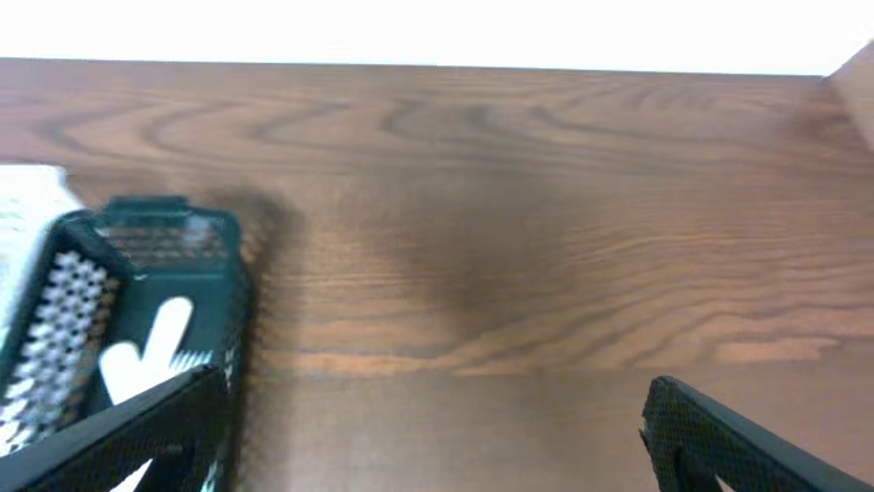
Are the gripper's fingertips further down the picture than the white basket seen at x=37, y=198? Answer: yes
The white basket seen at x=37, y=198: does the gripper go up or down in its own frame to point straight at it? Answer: down
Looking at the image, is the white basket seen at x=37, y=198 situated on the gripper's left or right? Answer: left
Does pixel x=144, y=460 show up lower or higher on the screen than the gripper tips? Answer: lower
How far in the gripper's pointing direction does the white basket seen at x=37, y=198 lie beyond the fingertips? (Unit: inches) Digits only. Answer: 8.8
